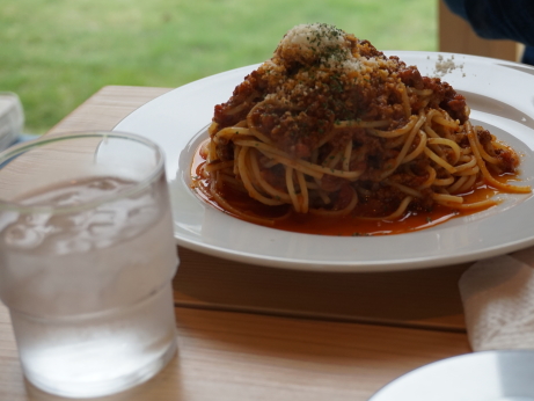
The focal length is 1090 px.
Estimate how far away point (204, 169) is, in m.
0.611
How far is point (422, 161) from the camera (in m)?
0.613
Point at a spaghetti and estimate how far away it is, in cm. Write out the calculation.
Pixel: (348, 135)
Edges: (213, 123), (517, 155)
Size in the image = √((517 − 213)² + (155 − 123)²) = 306 px
Real size ≈ 16.7 cm
Depth = focal length × real size / size in the image = 1090 × 16.7 / 306 = 59.5 cm
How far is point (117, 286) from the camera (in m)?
0.404
